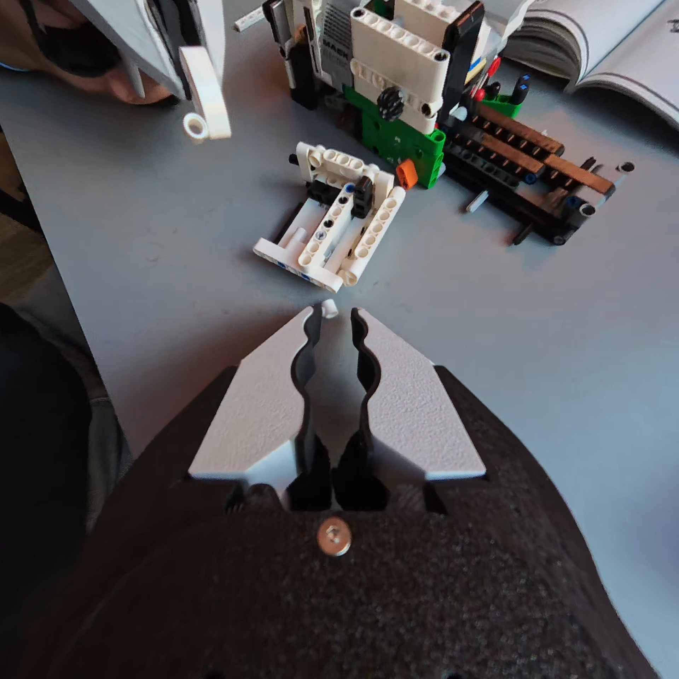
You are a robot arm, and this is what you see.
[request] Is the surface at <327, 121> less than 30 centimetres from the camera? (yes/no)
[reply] yes
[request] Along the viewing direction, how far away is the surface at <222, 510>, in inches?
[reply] about 2.2 inches
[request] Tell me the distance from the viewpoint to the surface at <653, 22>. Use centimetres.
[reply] about 18.3 centimetres
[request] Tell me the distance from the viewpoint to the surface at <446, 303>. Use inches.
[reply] about 6.2 inches
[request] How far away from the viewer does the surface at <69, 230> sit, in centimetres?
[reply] about 19.4 centimetres
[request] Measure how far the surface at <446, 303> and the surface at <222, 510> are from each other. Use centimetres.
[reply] about 14.2 centimetres
